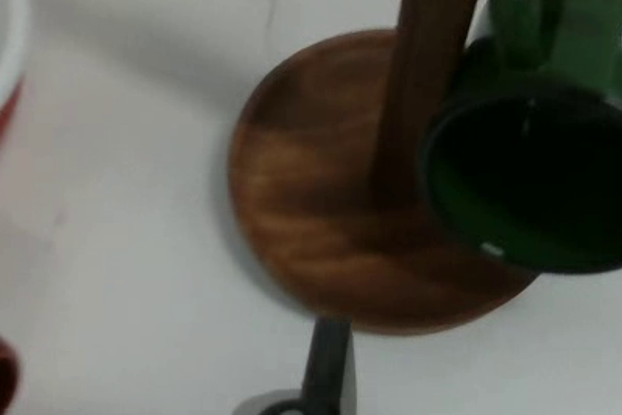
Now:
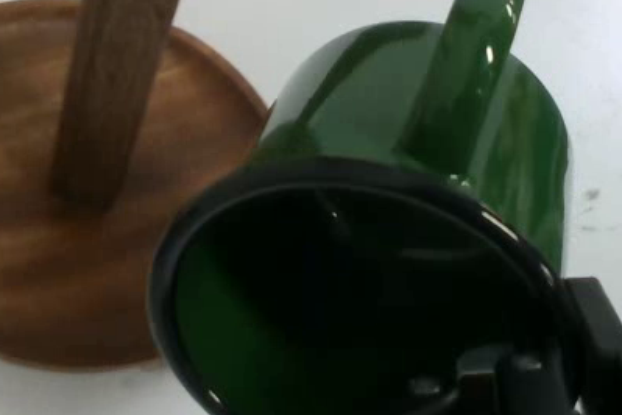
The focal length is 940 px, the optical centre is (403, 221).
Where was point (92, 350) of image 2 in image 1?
[424, 304]
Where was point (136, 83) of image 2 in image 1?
[439, 80]
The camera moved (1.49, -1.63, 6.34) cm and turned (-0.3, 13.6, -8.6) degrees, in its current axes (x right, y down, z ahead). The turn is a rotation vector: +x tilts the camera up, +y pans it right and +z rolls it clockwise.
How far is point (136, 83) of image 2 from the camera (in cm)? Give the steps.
Same point in image 1: (439, 80)
Lens distortion: small
Without the rotation = (439, 80) rotated by (0.3, -13.6, 8.6) degrees = (236, 63)
Disparity in x = 236 − 136 = 100 px
Pixels from centre = 236 − 403 = -167 px
Depth = (focal length × move right − pixels from centre × move ahead) / disparity = (940 × 1.49 − (-167) × 6.34) / 100 = (1400.6 − (-1058.78)) / 100 = 2459.38 / 100 = 24.6 cm
